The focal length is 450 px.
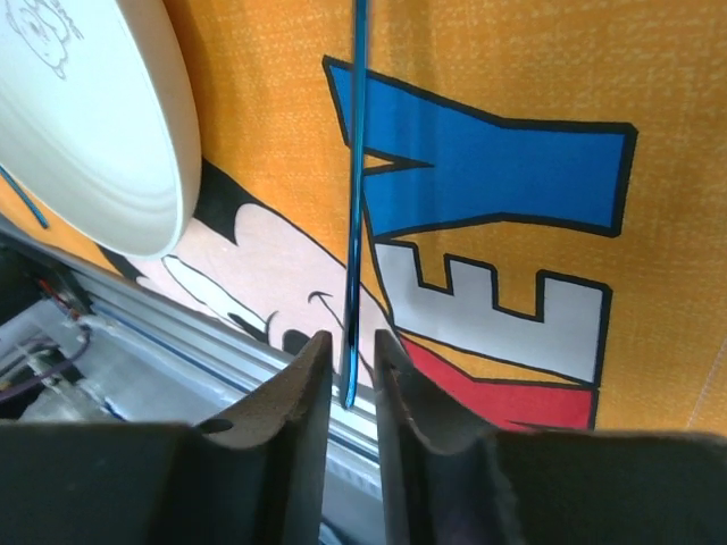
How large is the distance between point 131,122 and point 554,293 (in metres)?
0.171

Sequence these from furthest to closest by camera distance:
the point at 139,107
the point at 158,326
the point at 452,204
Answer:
the point at 158,326
the point at 139,107
the point at 452,204

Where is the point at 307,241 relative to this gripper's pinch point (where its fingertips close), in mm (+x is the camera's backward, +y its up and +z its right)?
(-19, 33, -17)

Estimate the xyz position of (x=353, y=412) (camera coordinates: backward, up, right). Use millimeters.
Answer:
(-257, -79, -5)

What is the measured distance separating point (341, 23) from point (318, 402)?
3.38 inches

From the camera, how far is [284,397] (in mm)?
88

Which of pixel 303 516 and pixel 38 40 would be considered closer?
pixel 303 516

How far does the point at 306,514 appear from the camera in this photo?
0.066 metres

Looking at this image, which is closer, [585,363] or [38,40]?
[585,363]

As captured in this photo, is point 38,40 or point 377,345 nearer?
point 377,345

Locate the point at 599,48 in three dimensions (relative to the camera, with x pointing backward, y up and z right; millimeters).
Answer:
(-79, 41, 42)

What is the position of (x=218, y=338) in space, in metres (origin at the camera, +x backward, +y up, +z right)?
(-0.306, -0.043, -0.100)

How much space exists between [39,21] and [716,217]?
227 mm

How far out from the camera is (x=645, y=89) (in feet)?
0.259

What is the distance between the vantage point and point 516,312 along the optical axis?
0.432 ft

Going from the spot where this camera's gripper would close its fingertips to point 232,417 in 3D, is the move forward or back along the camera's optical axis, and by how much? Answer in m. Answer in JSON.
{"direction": "back", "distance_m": 0.071}

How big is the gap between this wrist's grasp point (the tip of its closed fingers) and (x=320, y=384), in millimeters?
49

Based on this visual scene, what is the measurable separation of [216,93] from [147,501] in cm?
13.9

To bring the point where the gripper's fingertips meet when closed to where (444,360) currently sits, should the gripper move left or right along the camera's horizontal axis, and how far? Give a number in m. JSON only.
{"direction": "right", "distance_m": 0.035}

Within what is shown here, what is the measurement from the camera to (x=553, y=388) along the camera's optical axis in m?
0.145

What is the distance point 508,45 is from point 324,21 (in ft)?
0.148

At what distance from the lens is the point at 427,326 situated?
161 mm

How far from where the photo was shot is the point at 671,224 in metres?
0.091

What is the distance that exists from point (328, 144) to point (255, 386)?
23.9 cm

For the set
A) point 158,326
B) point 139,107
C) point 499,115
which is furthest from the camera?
point 158,326

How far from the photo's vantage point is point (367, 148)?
0.124 m

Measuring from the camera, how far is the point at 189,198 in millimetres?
152
